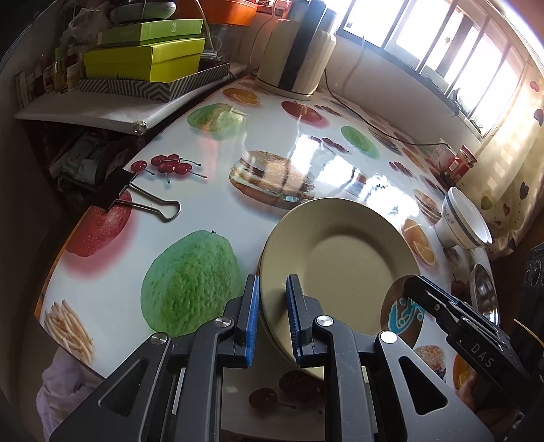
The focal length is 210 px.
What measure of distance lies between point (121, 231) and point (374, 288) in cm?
21.1

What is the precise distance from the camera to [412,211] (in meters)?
0.277

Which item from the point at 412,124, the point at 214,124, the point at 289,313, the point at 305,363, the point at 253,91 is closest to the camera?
the point at 305,363

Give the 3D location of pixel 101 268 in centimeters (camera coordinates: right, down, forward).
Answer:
(-13.1, 3.2, 12.0)

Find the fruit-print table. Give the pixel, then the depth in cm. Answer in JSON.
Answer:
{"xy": [211, 177], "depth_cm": 20.0}

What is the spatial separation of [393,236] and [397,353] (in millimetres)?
137

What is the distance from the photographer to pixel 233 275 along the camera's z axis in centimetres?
15.2

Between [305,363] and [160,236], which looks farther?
[160,236]

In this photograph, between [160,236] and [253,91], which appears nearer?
[160,236]

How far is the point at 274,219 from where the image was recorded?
0.630ft

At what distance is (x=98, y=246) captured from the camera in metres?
0.128

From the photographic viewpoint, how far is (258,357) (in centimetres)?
12.3

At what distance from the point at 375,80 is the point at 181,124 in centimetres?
60.1

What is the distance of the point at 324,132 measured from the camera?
324 mm

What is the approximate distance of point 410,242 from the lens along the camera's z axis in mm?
233

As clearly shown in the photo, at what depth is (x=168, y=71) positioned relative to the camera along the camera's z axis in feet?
0.860

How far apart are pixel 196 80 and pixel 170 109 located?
0.300 feet

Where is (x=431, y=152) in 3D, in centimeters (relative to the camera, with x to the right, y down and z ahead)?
(60.7, -28.5, 57.4)

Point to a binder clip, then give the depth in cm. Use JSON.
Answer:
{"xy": [136, 197], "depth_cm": 16.3}
